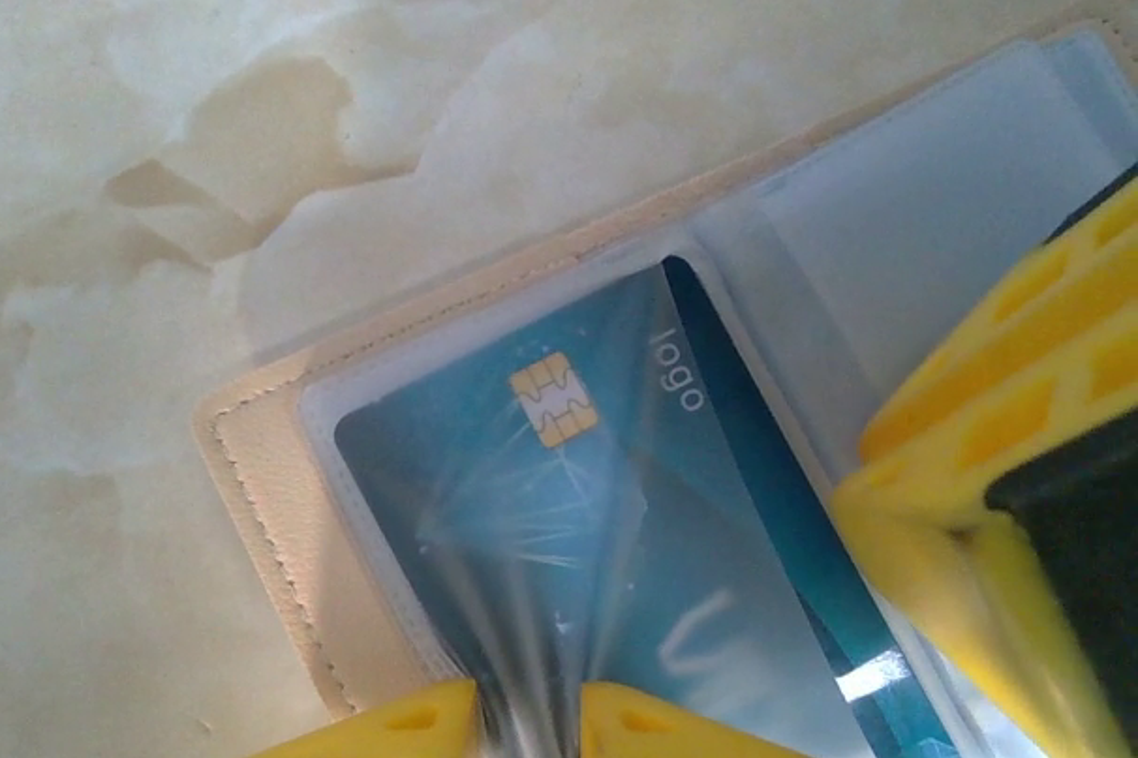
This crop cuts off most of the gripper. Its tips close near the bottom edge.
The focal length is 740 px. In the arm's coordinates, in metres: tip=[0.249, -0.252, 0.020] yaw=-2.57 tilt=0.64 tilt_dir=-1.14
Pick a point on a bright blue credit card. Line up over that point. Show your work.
Bright blue credit card: at (594, 503)
Where the gripper would land: (528, 717)
Gap right in the image ~ 0.008 m
Gap up in the image ~ 0.028 m
Image right, in the arm's axes = (cos(yaw), sin(yaw)) = (cos(-2.57), sin(-2.57)) = (-0.841, -0.541)
Image up, in the arm's axes = (-sin(yaw), cos(yaw)) = (0.541, -0.841)
Move = gap right * image right + gap up * image up = 0.008 * (-0.841, -0.541) + 0.028 * (0.541, -0.841) = (0.008, -0.028) m
New position = tip + move = (0.249, -0.252) + (0.008, -0.028) = (0.257, -0.280) m
Length of the move = sqrt(0.008**2 + (-0.028)**2) = 0.029 m
Lined up to begin with (within 0.02 m)? 0.029 >= 0.02, so no
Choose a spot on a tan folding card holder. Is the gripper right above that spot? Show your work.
Tan folding card holder: at (355, 648)
Where the gripper would land: (528, 717)
Gap right in the image ~ -0.024 m
Gap up in the image ~ 0.008 m
Image right, in the arm's axes = (cos(yaw), sin(yaw)) = (cos(-2.57), sin(-2.57)) = (-0.841, -0.541)
Image up, in the arm's axes = (-sin(yaw), cos(yaw)) = (0.541, -0.841)
Move = gap right * image right + gap up * image up = -0.024 * (-0.841, -0.541) + 0.008 * (0.541, -0.841) = (0.025, 0.006) m
New position = tip + move = (0.249, -0.252) + (0.025, 0.006) = (0.274, -0.246) m
Length of the move = sqrt(0.025**2 + 0.006**2) = 0.026 m
Lined up (within 0.02 m)? 0.026 >= 0.02, so no
